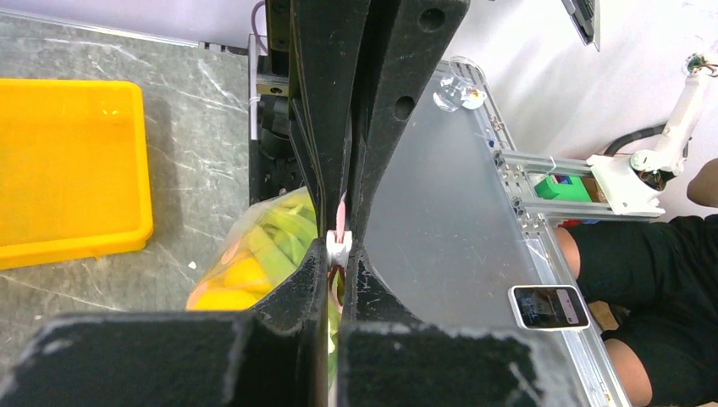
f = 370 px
Q1. What's the distance from my viewpoint to the spot at pixel x=238, y=327?
A1. 3.4 cm

Q2. How far off is the spot at pixel x=119, y=66 from whoever took this picture?
A2. 59.4 cm

Q3. Which lies at the greater depth: the spot at pixel x=233, y=163 or the spot at pixel x=485, y=231?
A3. the spot at pixel x=485, y=231

Q4. Distance of the spot at pixel x=628, y=127 from the lens?
A4. 181.0 cm

Q5. Which is farther away in this picture, the spot at pixel x=203, y=97 or the spot at pixel x=413, y=147?
A5. the spot at pixel x=413, y=147

Q6. I'm wondering how far the spot at pixel x=233, y=163 is from the spot at pixel x=238, y=327.
A6. 57.2 cm

Q7. Tell me the distance between the spot at pixel x=203, y=97 and the spot at pixel x=413, y=147.
A7. 39.2 cm

